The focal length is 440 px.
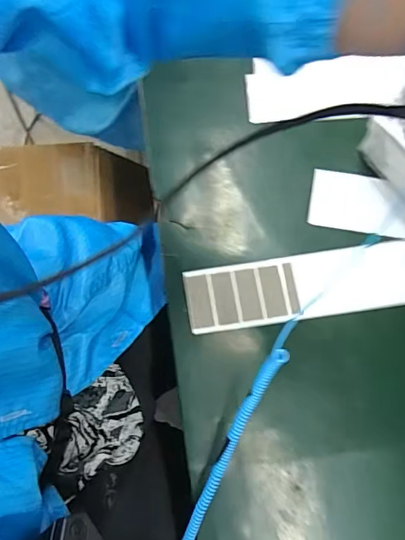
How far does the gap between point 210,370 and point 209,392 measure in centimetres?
1.9

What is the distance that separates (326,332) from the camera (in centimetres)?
38.5

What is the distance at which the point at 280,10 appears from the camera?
19.8cm

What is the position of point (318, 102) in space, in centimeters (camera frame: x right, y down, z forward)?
(12.2, -17.2, 50.8)

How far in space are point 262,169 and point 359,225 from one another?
0.347ft

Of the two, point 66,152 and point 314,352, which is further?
point 66,152

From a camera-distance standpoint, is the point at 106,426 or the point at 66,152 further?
the point at 66,152

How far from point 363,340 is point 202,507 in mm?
197

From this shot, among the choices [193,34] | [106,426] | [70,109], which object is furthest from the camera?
[70,109]

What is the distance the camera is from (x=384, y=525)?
0.330 m

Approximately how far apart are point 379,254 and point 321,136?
0.443 ft

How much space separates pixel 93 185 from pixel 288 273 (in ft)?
2.340

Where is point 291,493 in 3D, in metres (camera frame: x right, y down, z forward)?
(0.071, 0.181, 0.333)

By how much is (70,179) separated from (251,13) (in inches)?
34.19

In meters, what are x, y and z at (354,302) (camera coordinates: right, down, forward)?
(0.134, 0.032, 0.396)

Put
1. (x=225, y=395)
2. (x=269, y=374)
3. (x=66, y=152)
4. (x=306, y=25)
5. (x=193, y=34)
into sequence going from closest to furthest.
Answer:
(x=306, y=25)
(x=193, y=34)
(x=269, y=374)
(x=225, y=395)
(x=66, y=152)

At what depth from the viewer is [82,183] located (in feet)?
3.318

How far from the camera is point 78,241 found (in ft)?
1.554

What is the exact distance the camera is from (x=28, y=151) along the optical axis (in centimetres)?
97.3

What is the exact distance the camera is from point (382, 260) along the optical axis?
1.343 feet

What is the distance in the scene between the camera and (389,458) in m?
0.347

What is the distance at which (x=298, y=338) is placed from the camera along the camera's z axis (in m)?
0.381

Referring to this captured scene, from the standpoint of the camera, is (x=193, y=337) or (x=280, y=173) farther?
(x=280, y=173)
